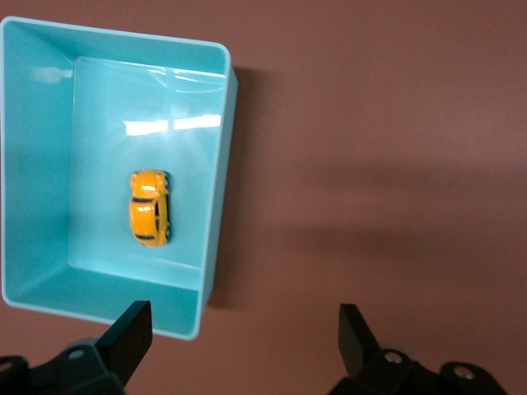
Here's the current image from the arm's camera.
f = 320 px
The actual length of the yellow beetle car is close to 10.3 cm.
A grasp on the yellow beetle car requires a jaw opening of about 4.7 cm.
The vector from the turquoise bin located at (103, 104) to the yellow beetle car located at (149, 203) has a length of 15.0 cm.
